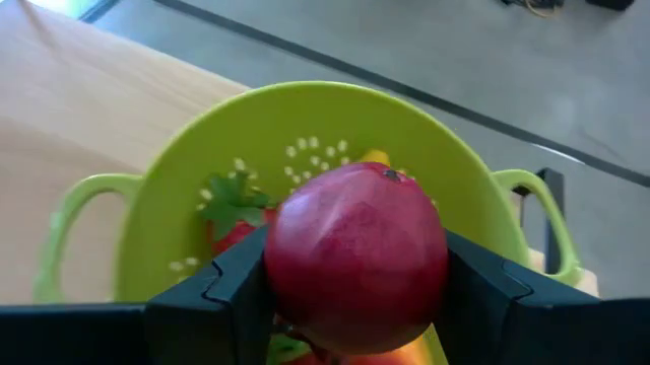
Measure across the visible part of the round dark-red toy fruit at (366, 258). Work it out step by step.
Real size ≈ 4.3 cm
Edges: (272, 286), (444, 235)
Size in pixels = √((444 − 272)² + (286 − 235)²) = 179 px
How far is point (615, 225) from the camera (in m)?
1.479
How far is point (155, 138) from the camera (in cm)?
20.9
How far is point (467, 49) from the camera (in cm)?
191.4
